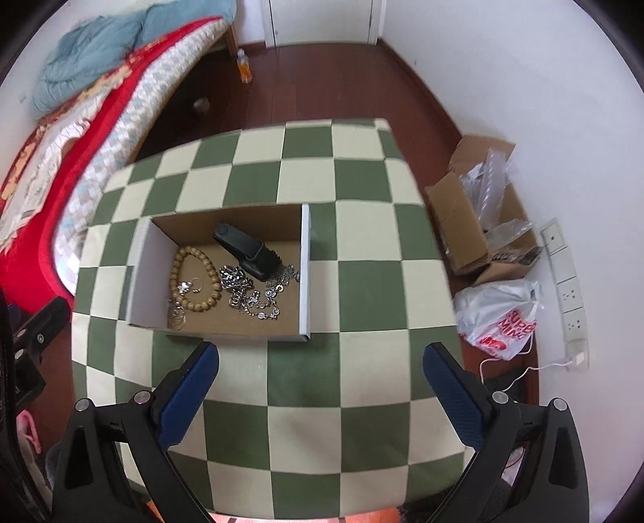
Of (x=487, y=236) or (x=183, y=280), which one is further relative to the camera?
(x=487, y=236)

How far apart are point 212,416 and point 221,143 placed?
1.296 feet

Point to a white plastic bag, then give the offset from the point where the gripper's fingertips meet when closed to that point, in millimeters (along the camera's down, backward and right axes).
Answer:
(499, 317), offset (80, -394, 472)

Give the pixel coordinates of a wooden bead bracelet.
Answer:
[201,277]

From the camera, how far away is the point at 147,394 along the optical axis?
0.207 feet

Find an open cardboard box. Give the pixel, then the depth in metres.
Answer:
[305,274], 0.197 metres

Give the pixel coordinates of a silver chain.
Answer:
(252,295)

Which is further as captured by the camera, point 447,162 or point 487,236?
point 447,162

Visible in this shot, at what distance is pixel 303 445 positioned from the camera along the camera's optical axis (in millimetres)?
211

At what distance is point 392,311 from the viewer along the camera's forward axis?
25.8 centimetres

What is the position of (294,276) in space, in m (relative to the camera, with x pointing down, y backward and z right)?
(0.004, -0.268, -0.028)

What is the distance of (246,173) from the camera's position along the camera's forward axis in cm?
32.1

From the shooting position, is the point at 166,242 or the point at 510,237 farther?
the point at 510,237

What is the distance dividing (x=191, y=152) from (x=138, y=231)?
160 millimetres

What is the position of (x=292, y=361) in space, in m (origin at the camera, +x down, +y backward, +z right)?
(0.089, -0.242, -0.029)

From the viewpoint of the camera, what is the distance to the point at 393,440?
0.211 meters

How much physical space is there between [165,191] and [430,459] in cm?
51.0

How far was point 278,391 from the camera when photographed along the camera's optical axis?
23.1cm

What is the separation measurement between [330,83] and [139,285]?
1434 millimetres

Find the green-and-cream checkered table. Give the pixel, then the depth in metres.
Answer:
(362,281), 0.269 metres

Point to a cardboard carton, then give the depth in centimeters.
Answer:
(475,226), 57.1 centimeters

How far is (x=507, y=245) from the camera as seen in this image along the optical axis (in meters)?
0.592

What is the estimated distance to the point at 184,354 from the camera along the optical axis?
24.1 cm
